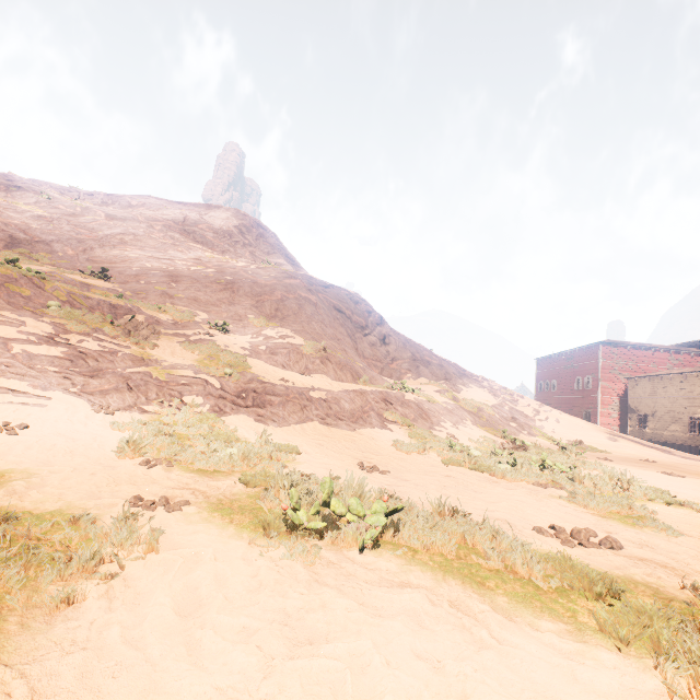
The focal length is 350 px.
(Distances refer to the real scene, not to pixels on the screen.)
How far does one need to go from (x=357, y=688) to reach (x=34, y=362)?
8697 millimetres

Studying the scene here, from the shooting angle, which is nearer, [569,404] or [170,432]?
[170,432]

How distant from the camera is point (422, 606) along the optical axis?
2.27 m

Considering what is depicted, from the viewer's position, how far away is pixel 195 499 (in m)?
3.74

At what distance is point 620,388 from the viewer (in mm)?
39094

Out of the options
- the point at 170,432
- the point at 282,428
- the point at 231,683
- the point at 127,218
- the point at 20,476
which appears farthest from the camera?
the point at 127,218

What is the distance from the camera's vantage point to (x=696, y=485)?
10.1 m

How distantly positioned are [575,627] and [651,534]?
345 centimetres

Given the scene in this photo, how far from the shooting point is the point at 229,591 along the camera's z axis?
7.04ft

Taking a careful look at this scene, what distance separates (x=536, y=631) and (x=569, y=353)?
52126 mm

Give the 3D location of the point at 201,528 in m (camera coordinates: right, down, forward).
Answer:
(-1.27, 1.53, 3.00)

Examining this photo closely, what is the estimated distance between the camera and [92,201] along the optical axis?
104ft

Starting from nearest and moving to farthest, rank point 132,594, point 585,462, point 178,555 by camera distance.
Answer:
point 132,594
point 178,555
point 585,462

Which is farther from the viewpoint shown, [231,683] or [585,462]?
[585,462]

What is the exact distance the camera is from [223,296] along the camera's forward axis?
58.3 ft

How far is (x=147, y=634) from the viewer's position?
172 centimetres

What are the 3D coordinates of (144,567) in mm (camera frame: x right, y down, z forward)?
(-1355, 1434, 2312)

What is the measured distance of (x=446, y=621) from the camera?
212 cm

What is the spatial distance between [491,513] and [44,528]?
15.2 feet

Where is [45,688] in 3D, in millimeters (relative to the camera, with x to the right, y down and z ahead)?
(-1207, 1341, 1387)

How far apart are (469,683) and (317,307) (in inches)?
824

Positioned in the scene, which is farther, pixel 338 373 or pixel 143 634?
pixel 338 373

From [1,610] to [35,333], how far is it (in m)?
8.60
